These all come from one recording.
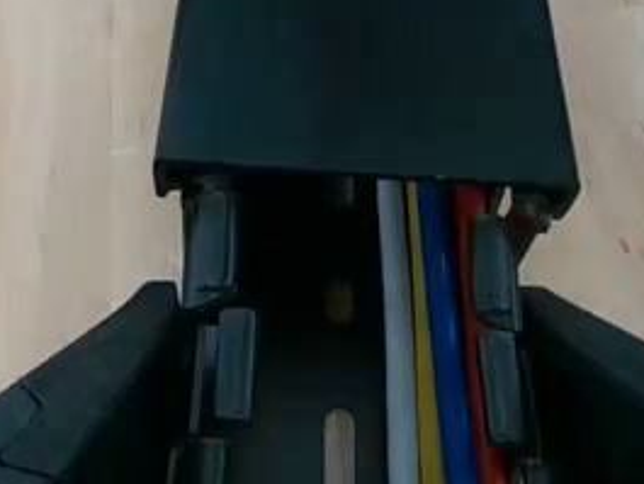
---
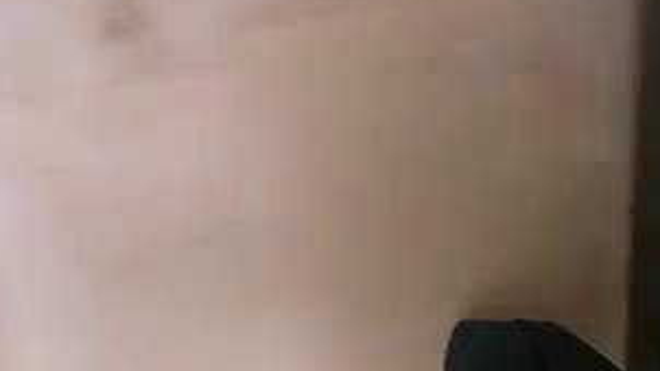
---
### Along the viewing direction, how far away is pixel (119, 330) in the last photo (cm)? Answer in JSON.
{"answer_cm": 10.4}

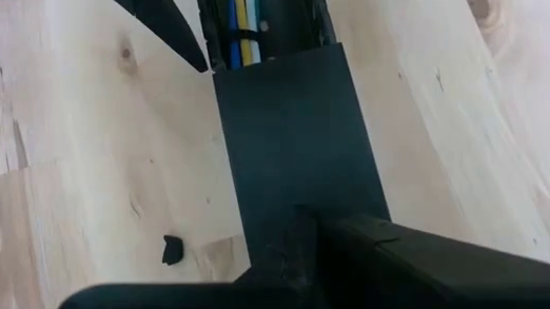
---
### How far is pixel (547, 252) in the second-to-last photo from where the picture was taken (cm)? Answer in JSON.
{"answer_cm": 9.6}

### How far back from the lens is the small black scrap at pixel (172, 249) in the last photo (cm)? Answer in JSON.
{"answer_cm": 16.6}

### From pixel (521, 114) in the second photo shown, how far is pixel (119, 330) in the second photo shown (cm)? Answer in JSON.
{"answer_cm": 6.3}

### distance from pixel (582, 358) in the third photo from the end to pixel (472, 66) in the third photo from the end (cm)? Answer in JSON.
{"answer_cm": 3.7}

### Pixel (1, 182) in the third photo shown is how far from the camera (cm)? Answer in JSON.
{"answer_cm": 18.4}

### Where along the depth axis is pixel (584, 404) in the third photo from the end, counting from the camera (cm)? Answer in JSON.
{"answer_cm": 8.6}

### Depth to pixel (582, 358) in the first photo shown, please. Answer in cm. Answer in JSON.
{"answer_cm": 8.6}

